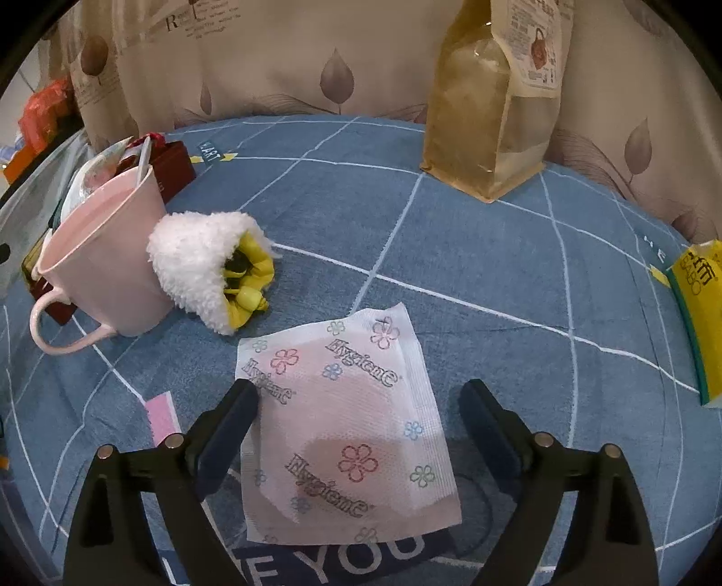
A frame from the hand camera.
range to the spot at (407, 433): 98 millimetres
distance from camera to the spot at (332, 509): 81 millimetres
the spot at (332, 509) distance from the spot at (245, 158): 335 millimetres
